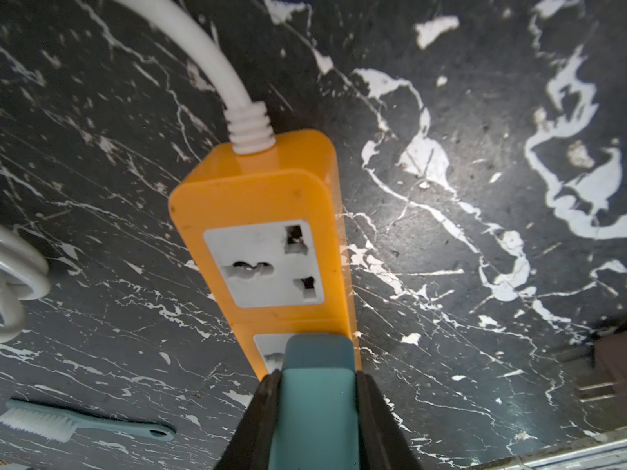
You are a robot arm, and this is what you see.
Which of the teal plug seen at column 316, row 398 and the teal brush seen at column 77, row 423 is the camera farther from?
the teal brush
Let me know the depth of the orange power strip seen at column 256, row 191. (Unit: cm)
7.0 centimetres
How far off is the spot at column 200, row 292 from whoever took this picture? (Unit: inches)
5.6 inches
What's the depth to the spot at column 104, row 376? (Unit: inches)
8.3 inches
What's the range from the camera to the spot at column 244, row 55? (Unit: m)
0.081 metres
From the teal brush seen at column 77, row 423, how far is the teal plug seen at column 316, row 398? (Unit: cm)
31.8 centimetres
